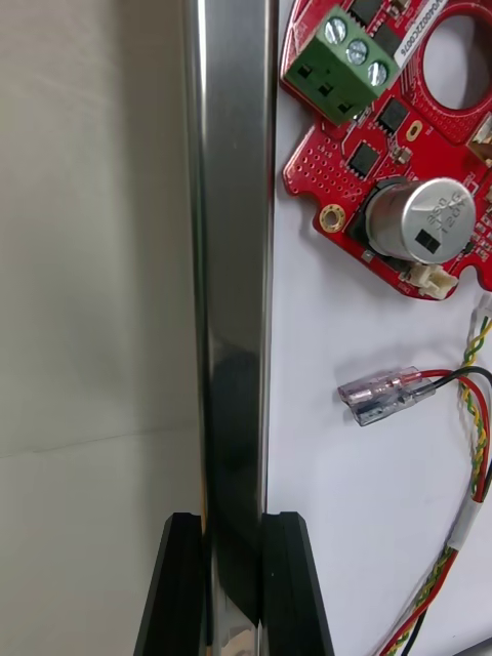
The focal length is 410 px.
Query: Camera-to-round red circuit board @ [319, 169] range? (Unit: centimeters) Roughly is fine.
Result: 11 cm
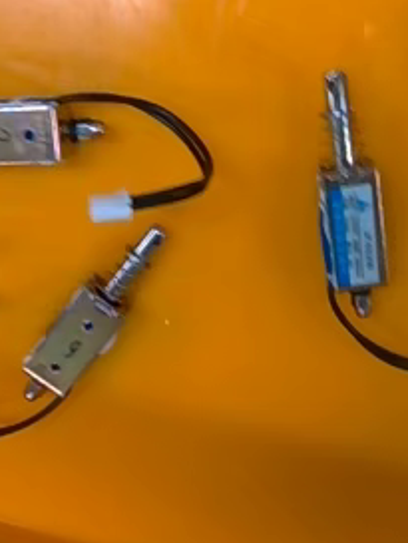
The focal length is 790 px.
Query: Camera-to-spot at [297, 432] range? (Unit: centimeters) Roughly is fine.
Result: 23 cm
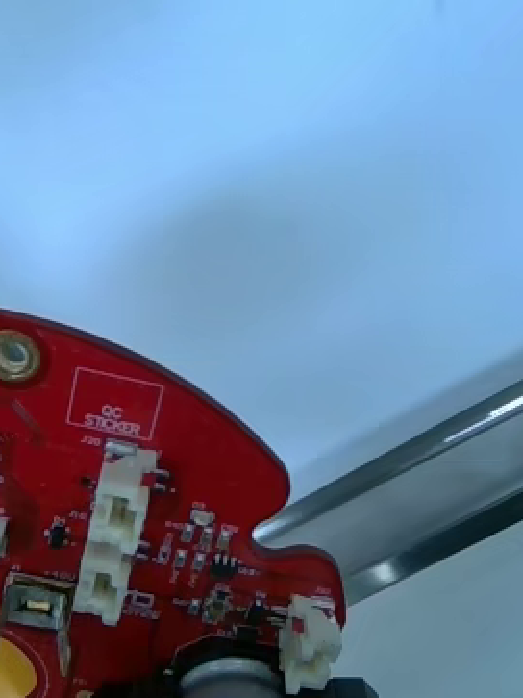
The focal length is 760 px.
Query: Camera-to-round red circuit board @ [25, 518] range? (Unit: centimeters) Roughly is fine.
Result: 9 cm
